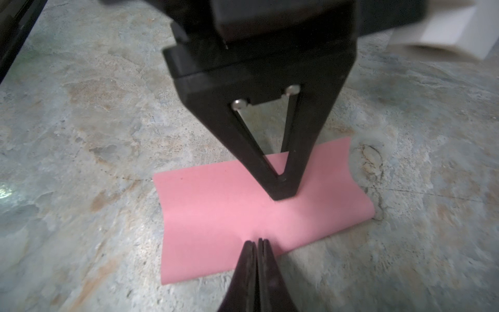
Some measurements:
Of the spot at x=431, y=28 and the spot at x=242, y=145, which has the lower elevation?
the spot at x=242, y=145
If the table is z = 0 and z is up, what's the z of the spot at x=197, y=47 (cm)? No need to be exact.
8 cm
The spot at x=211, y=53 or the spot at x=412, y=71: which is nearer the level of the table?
the spot at x=412, y=71
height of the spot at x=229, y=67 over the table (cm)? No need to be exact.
8 cm
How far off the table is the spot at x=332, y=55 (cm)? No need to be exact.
8 cm
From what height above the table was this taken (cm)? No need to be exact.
11 cm
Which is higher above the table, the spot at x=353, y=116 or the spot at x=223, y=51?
the spot at x=223, y=51
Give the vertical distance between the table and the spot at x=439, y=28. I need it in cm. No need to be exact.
8 cm
